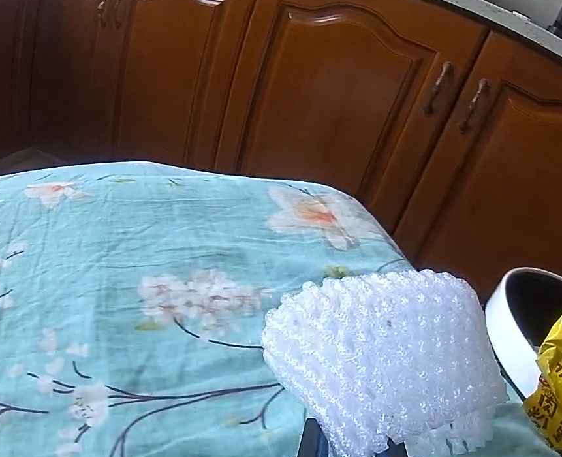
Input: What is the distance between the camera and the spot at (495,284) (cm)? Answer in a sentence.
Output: The distance between the lens and the spot at (495,284) is 71.5 cm.
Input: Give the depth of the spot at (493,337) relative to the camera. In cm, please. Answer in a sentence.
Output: Relative to the camera, the spot at (493,337) sits at a depth of 25.6 cm.
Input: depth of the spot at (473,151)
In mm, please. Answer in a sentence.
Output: Looking through the camera, the spot at (473,151) is about 651 mm away.
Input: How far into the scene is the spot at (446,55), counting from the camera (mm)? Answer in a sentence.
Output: The range from the camera to the spot at (446,55) is 610 mm.
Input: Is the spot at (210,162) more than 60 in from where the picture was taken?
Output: No.
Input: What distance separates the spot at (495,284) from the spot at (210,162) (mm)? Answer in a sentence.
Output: Measured in 3D, the distance from the spot at (495,284) to the spot at (210,162) is 681 mm.
